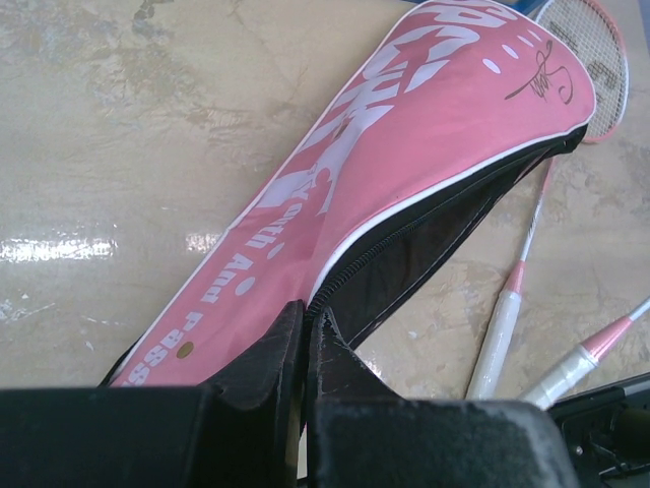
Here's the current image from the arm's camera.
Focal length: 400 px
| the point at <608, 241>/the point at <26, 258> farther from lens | point at <608, 241> |
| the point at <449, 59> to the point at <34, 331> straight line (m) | 0.361 |
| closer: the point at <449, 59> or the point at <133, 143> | point at <449, 59> |
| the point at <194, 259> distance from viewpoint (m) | 0.345 |
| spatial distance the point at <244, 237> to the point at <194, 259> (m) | 0.057 |
